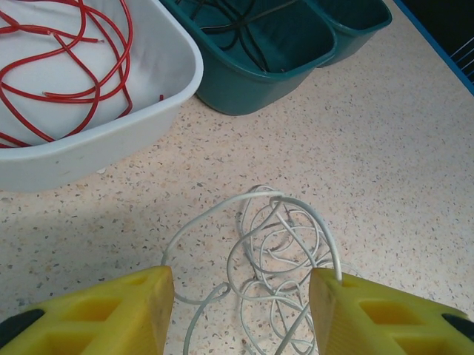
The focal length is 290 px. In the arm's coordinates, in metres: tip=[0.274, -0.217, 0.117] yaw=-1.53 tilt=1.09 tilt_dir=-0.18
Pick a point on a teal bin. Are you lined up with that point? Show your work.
Teal bin: pixel (290, 41)
Going straight down, the gripper lands at: (174, 318)
Error right in the image ≈ 0.088 m
Error up in the image ≈ 0.289 m
Image right, in the arm's axes = (cos(yaw), sin(yaw)) = (cos(-1.53), sin(-1.53)) = (0.041, -0.999)
Image up, in the arm's axes = (-sin(yaw), cos(yaw)) = (0.999, 0.041)
Move = error right × image right + error up × image up = 0.088 × (0.041, -0.999) + 0.289 × (0.999, 0.041) = (0.292, -0.076) m
New position = tip + move = (0.274, -0.217) + (0.292, -0.076) = (0.566, -0.293) m
Length of the move = √(0.292² + (-0.076)²) = 0.302 m
Lined up (within 0.02 m)? 0.302 ≥ 0.02, so no
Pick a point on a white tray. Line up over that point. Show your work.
White tray: pixel (167, 61)
Going straight down, the gripper lands at: (174, 318)
Error right in the image ≈ -0.038 m
Error up in the image ≈ 0.178 m
Image right, in the arm's axes = (cos(yaw), sin(yaw)) = (cos(-1.53), sin(-1.53)) = (0.041, -0.999)
Image up, in the arm's axes = (-sin(yaw), cos(yaw)) = (0.999, 0.041)
Move = error right × image right + error up × image up = -0.038 × (0.041, -0.999) + 0.178 × (0.999, 0.041) = (0.176, 0.045) m
New position = tip + move = (0.274, -0.217) + (0.176, 0.045) = (0.450, -0.172) m
Length of the move = √(0.176² + 0.045²) = 0.182 m
Lined up to begin with (within 0.02 m)? 0.182 ≥ 0.02, so no
